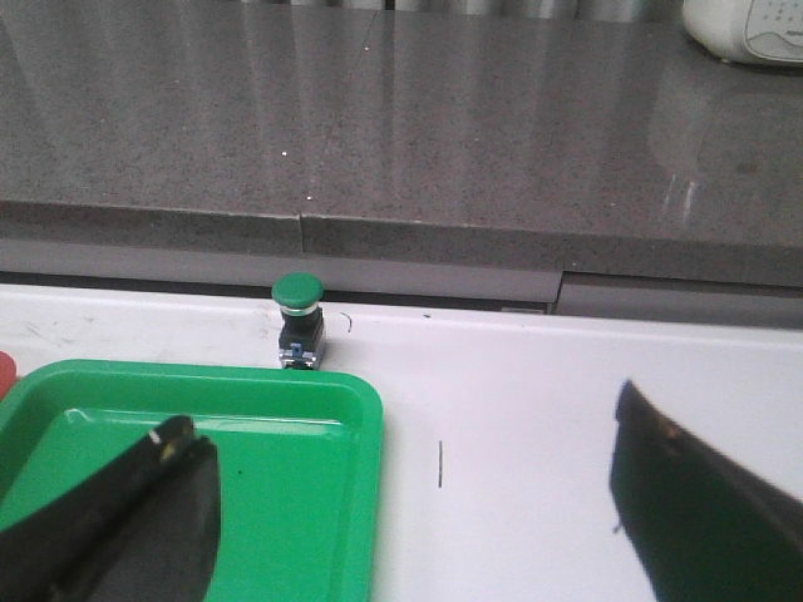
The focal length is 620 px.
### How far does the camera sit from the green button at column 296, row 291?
46.1 centimetres

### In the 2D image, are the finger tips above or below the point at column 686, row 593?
Above

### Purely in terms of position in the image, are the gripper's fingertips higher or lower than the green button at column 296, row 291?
Lower

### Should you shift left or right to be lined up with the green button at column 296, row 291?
Left

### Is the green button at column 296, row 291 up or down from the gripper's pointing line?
Down

